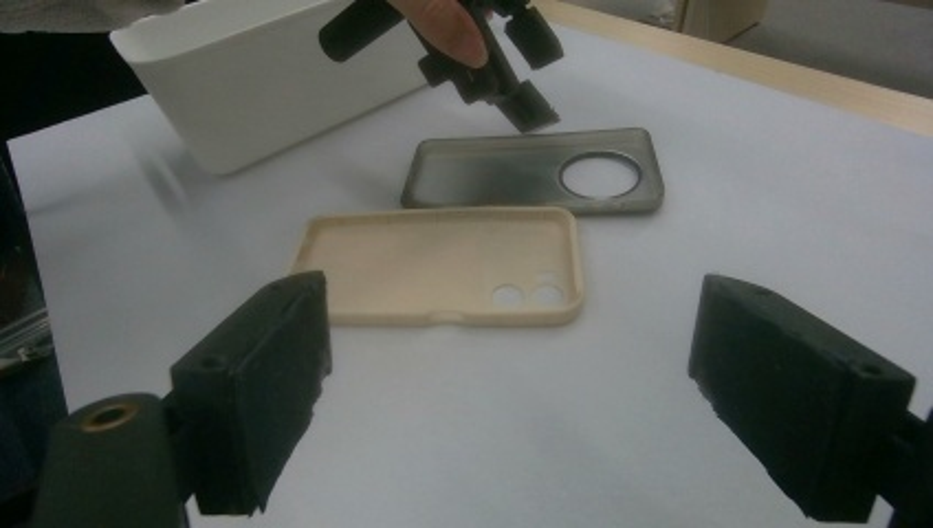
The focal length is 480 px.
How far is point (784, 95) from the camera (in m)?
0.363
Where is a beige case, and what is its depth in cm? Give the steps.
Location: (465, 267)
Edge pixels: (293, 266), (579, 266)
Apparent span = 579 - 293 = 286 px
Physical span: about 16.8 cm
Depth = focal length * physical span / apparent span = 480 * 16.8 / 286 = 28.2 cm
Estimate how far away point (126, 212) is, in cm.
34.5
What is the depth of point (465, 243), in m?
0.287
